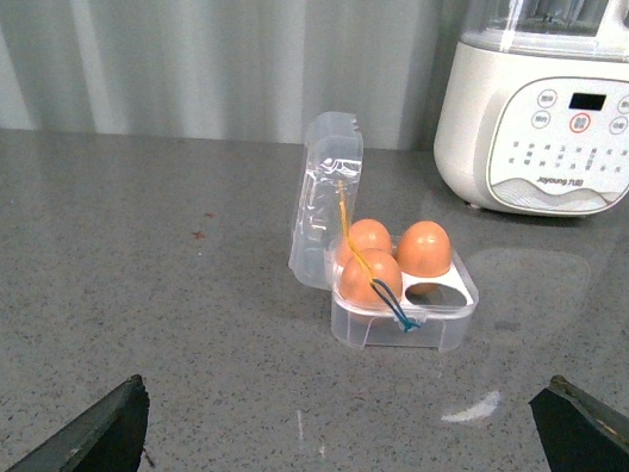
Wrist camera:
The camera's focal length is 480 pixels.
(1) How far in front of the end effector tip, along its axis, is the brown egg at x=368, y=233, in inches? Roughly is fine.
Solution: Close to 10 inches.
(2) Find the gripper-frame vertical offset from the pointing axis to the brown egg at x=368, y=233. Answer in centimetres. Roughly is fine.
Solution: Go 7 centimetres down.
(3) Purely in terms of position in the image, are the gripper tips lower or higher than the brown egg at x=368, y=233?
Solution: In the image, the gripper tips appear lower than the brown egg at x=368, y=233.
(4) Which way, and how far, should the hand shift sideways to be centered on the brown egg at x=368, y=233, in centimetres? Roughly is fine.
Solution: Just about 4 centimetres to the right.
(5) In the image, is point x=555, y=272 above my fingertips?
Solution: Yes.
